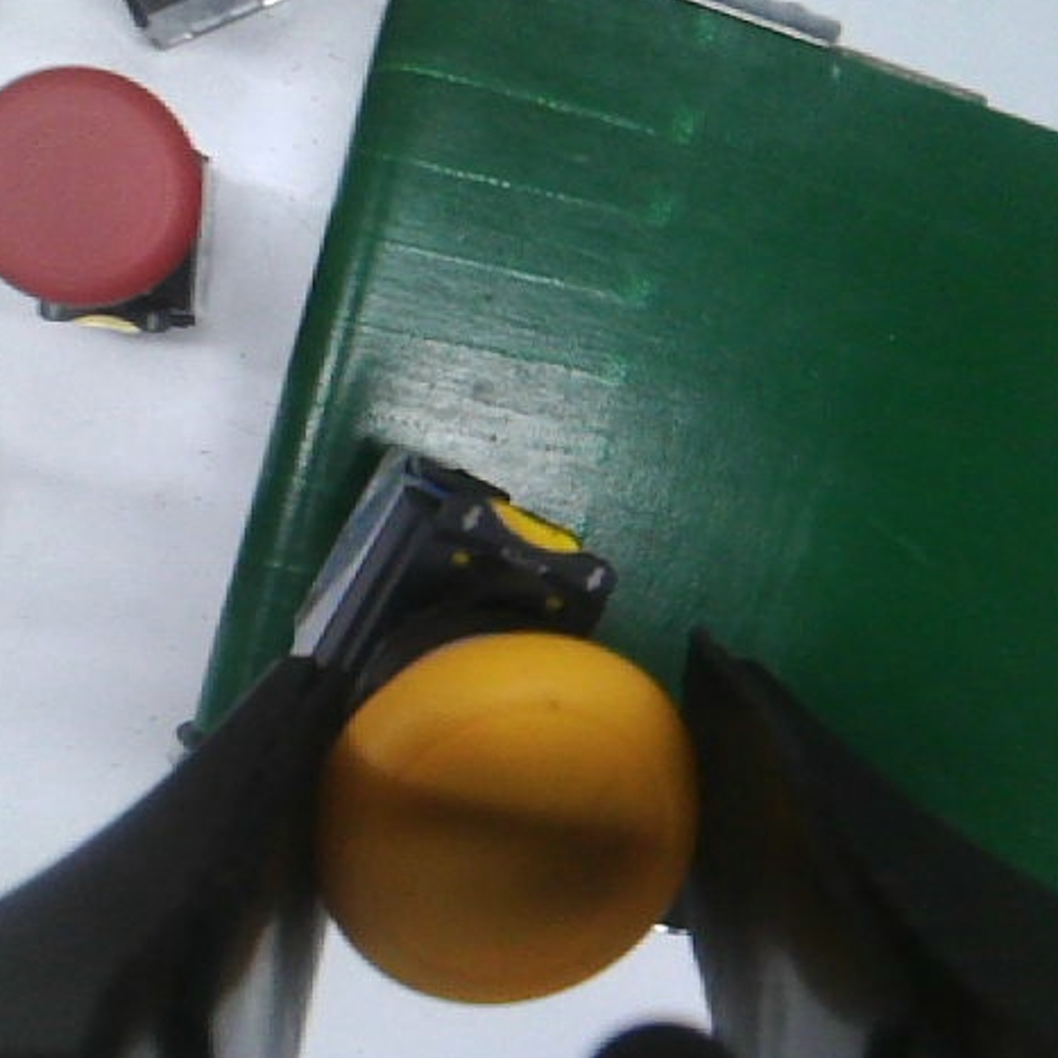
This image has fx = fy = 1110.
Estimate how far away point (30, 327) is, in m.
0.248
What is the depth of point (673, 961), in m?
0.287
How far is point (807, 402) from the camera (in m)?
0.208
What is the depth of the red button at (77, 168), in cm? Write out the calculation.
Actual size ~ 3.8 cm
Endpoints: (77, 69), (77, 306)
Apparent size = 306 - 69 = 237 px
Distance from the camera = focal length * actual size / apparent size = 1110 * 3.8 / 237 = 17.8 cm
